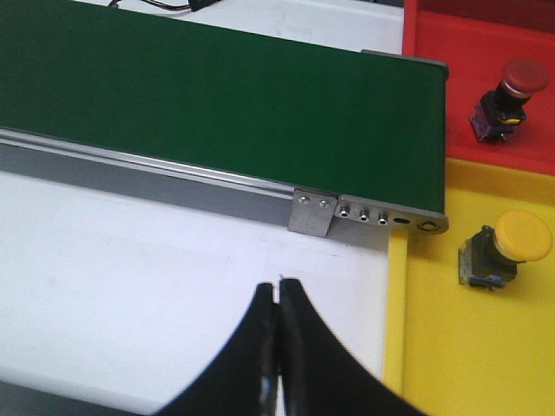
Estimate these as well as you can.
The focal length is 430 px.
The arm's lateral step to align the jaws with the yellow tray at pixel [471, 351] is 14.5 centimetres right.
To center the red button at pixel [525, 74] on the tool axis, the gripper moves 20.9 centimetres right and 4.1 centimetres up.
According to the wrist camera, the yellow tray sits relative to the claw's center line at 15.3 centimetres down.
The lateral move that lines the hand up with the yellow button at pixel [523, 236] is 16.6 centimetres right.
The fingertips would come level with the red button at pixel [525, 74] after a forward move of 28.7 centimetres.
